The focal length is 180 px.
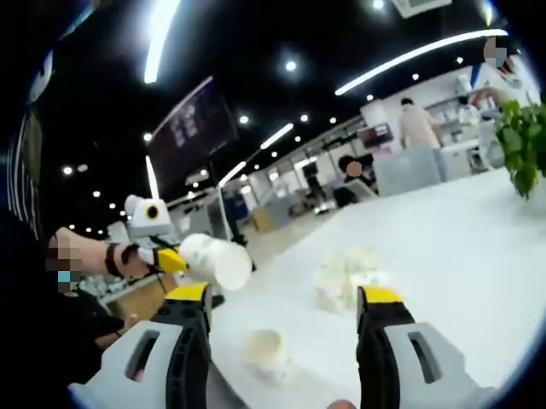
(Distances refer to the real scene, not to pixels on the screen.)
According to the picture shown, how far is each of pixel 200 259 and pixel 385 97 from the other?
5618 mm

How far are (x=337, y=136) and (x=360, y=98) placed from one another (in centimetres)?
155.9

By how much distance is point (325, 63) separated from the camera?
8.294ft

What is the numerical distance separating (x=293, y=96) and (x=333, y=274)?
13.144 feet

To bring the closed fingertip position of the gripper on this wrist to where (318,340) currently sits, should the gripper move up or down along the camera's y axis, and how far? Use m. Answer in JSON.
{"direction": "down", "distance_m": 0.193}

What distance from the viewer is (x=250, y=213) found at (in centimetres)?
591.5

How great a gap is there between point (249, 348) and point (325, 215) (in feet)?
16.071

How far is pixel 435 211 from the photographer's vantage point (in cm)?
51.7

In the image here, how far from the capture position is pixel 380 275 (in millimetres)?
309

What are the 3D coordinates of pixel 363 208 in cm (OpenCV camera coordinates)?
(50.7, 0.4, 106.3)

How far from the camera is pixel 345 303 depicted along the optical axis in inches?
13.34

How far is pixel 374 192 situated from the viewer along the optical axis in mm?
2065

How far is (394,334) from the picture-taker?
0.053 meters

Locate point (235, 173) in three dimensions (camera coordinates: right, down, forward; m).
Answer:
(-1.571, -1.140, 5.809)

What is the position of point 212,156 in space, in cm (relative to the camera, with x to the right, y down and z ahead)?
(-29.6, -21.7, 70.2)

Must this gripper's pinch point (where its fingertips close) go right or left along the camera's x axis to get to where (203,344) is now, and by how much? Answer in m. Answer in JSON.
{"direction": "left", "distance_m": 0.049}

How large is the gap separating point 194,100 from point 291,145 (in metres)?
5.449

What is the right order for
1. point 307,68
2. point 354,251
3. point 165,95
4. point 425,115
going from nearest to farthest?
1. point 354,251
2. point 425,115
3. point 165,95
4. point 307,68

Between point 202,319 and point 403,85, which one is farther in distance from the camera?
point 403,85

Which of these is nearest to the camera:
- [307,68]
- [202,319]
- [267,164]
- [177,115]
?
[202,319]

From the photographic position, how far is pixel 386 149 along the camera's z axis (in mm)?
2691

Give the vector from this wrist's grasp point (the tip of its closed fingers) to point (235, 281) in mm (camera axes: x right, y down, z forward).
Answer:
(-63, 27, 58)

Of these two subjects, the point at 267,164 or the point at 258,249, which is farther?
the point at 267,164

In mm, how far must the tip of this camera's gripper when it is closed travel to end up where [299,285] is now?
426

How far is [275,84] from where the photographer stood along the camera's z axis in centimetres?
286.7

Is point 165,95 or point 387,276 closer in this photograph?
point 387,276

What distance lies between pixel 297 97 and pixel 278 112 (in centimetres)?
60.8
